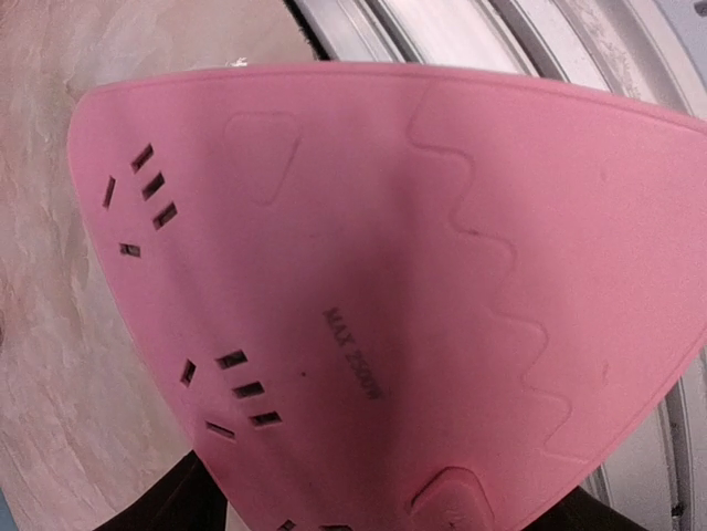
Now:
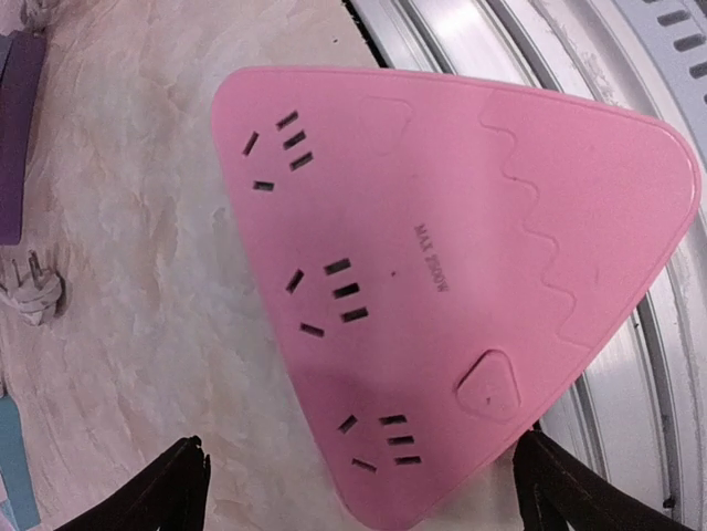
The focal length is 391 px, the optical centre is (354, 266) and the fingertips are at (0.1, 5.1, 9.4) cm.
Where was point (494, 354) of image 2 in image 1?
[454, 476]
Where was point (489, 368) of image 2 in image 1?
[450, 493]
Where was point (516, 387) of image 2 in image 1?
[488, 506]
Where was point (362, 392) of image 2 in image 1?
[294, 500]
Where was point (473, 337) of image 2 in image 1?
[424, 453]
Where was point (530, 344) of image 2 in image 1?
[506, 456]
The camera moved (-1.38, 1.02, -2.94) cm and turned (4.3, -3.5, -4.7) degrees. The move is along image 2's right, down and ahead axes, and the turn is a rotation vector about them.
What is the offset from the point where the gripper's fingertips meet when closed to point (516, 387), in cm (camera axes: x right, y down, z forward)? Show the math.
Match in image 1: (488, 506)
Lens distortion: large, but it has little effect on this depth
Corrected for the turn = (488, 506) rotated by (-4.3, 3.5, 4.7) degrees = (500, 567)
Shift in y = 567 − 387 = 180 px
Pixels from centre = 567 − 266 = 301 px
Depth = (focal length × move down − pixels from centre × move ahead) / shift = (391 × 1.02 − 301 × (-2.94)) / 180 = (398.82 − (-884.94)) / 180 = 1283.76 / 180 = 7.1 cm
Right of the camera ≈ 3.2 cm
Down from the camera ≈ 2.4 cm
From the fingertips = (right, down, depth) − fingertips = (3.2, 2.4, 7.1) − (0.1, 5.1, 9.4) = (3.1, -2.7, -2.3) cm
Would closing now pinch that exact spot? no
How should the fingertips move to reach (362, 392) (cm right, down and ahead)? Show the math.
Match in image 1: (294, 500)
Lens distortion: too large to triangulate
Estimated depth ≈ 9.7 cm
Right of the camera = (x − centre x) × depth / focal length = (362 − 354) × 9.7 / 391 = 0.2 cm
Down from the camera = (y − centre y) × depth / focal length = (392 − 266) × 9.7 / 391 = 3.1 cm
From the fingertips = (right, down, depth) − fingertips = (0.2, 3.1, 9.7) − (0.1, 5.1, 9.4) = (0.1, -2.0, 0.3) cm
Would closing now pinch that exact spot? maybe
